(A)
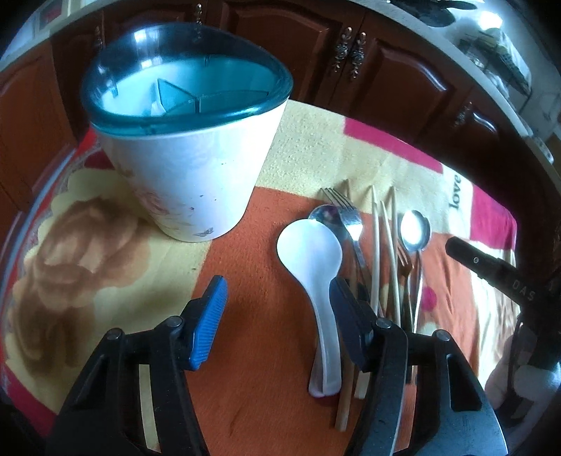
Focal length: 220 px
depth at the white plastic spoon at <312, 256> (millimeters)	173
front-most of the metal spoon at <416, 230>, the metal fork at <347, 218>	metal fork
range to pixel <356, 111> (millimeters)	555
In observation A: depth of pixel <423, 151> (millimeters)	605
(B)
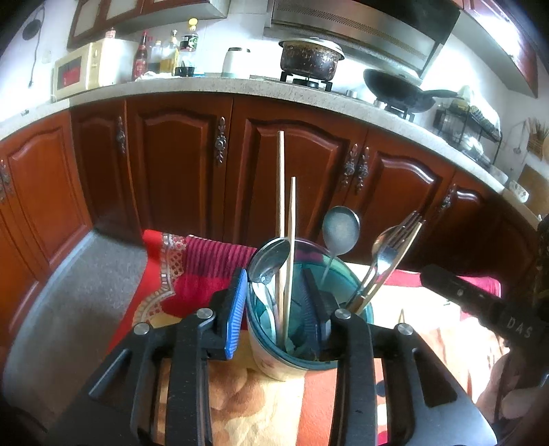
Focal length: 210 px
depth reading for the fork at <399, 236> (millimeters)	166
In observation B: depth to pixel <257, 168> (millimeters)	642
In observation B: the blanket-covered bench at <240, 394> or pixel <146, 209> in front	blanket-covered bench at <240, 394>
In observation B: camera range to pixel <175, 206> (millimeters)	754
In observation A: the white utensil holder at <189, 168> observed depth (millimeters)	88
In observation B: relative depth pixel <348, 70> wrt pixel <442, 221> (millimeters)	177
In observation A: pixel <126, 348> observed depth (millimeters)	60
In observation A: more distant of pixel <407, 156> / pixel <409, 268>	pixel <407, 156>
